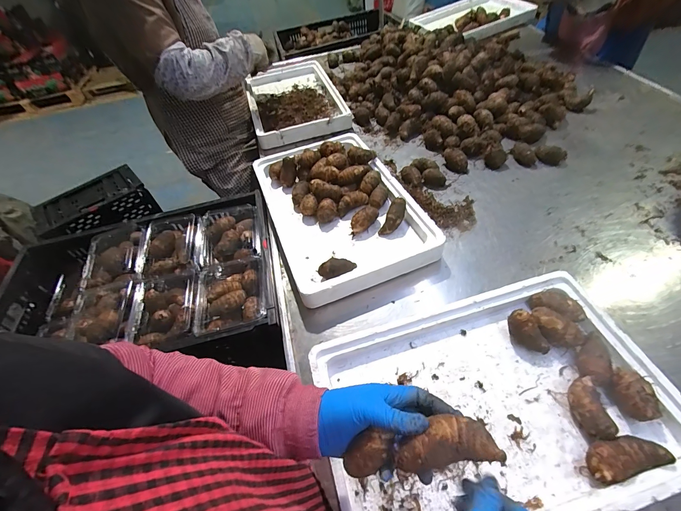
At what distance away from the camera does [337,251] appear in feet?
2.15

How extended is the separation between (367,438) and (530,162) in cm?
79.6

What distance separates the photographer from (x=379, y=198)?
2.356 ft

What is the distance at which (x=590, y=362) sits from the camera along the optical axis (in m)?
0.45

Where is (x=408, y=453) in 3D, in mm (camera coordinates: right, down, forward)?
(61, 177, 279)

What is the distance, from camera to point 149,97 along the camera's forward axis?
0.93 meters

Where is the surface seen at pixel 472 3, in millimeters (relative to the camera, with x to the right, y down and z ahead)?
(654, -1251, 1546)

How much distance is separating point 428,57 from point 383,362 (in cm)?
97.6

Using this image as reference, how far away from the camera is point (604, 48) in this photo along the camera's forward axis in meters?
1.15

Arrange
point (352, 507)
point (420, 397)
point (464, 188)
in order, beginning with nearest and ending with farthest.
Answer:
point (420, 397)
point (352, 507)
point (464, 188)

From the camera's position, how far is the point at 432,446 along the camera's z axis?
10.87 inches

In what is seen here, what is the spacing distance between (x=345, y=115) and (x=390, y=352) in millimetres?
756

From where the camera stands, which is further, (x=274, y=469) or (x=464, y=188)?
(x=464, y=188)

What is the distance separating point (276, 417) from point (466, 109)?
0.96 meters

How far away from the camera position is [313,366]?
0.48 m

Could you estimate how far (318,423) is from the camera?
301 millimetres

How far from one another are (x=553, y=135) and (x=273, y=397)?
3.290 ft

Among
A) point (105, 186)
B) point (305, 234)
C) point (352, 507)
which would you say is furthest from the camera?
point (105, 186)

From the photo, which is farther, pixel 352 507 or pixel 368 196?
pixel 368 196

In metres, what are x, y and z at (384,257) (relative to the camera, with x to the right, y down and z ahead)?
(0.088, 0.004, 0.619)

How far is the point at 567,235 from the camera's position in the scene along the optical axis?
25.85 inches

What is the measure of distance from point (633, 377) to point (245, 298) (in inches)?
24.56

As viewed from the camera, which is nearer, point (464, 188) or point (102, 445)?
point (102, 445)
